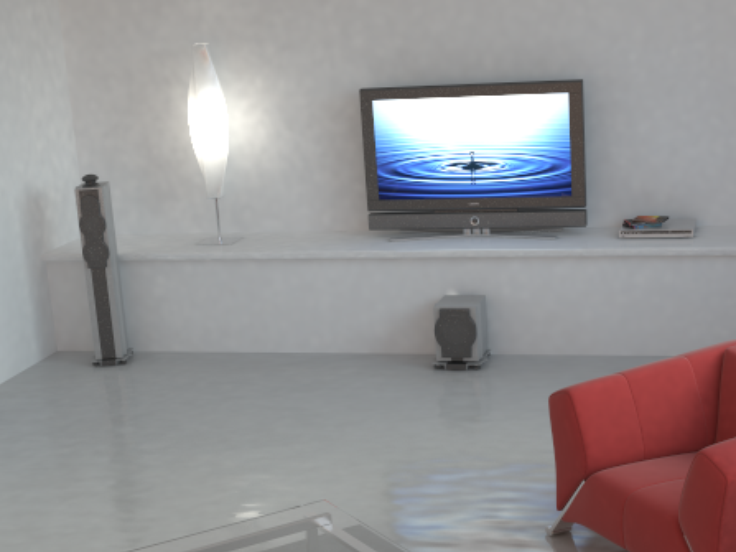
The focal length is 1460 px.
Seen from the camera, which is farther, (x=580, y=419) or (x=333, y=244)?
(x=333, y=244)

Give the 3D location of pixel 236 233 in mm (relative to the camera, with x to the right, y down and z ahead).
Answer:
(-865, -278, 9652)

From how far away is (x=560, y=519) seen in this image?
589cm

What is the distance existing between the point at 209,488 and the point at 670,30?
12.9ft

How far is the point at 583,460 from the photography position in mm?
5631

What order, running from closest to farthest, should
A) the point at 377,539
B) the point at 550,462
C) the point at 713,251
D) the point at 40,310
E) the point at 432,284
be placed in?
1. the point at 377,539
2. the point at 550,462
3. the point at 713,251
4. the point at 432,284
5. the point at 40,310

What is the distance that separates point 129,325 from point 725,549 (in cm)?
529

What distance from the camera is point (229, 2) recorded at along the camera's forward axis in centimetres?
934

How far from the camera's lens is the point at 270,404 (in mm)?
8068

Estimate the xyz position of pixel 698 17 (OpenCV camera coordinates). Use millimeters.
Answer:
(1929, -1502, 8581)

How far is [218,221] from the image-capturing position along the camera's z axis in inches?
369

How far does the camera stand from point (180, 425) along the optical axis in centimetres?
780

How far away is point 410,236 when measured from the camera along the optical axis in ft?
29.7

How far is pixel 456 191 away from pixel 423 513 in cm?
306

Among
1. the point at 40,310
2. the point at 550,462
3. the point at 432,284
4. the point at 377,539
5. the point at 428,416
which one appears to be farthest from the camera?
the point at 40,310

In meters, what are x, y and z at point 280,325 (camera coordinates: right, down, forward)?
(-0.54, 0.31, 9.09)

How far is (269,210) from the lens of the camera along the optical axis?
31.5 ft

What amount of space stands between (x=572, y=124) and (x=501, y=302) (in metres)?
1.13

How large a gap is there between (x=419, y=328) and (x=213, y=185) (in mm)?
1619

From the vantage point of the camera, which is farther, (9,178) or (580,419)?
(9,178)

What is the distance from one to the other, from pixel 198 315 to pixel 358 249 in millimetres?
1160

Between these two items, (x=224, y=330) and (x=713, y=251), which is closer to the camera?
(x=713, y=251)

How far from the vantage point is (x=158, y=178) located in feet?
32.0
